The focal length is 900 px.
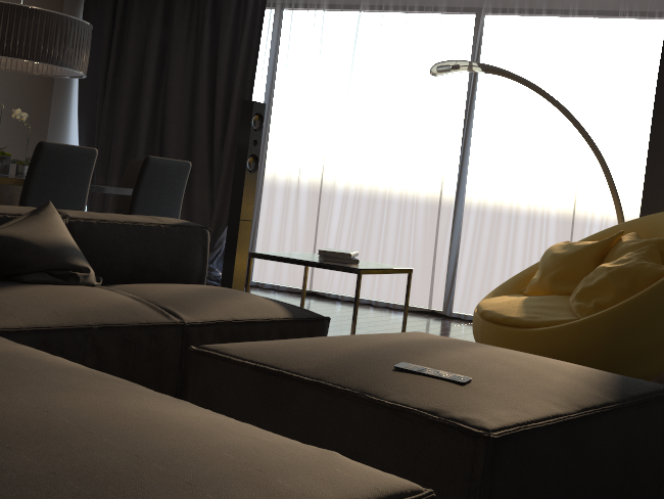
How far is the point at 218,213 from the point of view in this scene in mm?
7958

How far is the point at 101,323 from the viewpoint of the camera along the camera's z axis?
2871 millimetres

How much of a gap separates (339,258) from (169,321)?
115cm

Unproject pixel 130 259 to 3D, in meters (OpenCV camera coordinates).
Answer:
(-0.81, 0.03, 3.79)

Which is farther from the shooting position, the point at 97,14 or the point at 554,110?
the point at 97,14

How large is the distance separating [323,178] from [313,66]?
3.15 ft

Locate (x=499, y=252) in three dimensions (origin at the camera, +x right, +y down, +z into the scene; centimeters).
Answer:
(129, 2, 691)

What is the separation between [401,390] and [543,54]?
5133 millimetres

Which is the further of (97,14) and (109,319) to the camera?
(97,14)

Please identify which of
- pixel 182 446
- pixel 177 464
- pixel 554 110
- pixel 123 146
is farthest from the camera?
pixel 123 146

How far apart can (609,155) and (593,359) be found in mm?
2985

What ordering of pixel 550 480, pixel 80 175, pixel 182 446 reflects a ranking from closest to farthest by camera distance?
pixel 182 446, pixel 550 480, pixel 80 175

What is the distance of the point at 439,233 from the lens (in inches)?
282

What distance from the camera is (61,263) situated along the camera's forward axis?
10.6 feet

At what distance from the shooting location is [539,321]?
414 centimetres

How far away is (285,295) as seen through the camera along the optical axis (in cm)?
763

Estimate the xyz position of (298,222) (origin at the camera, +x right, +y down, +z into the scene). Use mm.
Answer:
(-274, -233, 7734)

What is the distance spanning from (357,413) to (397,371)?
0.66ft

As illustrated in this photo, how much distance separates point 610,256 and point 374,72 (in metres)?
3.44

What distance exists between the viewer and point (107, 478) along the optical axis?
1.36 metres

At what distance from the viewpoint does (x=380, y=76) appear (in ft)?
24.2

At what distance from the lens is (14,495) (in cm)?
128

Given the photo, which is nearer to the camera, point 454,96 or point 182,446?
point 182,446
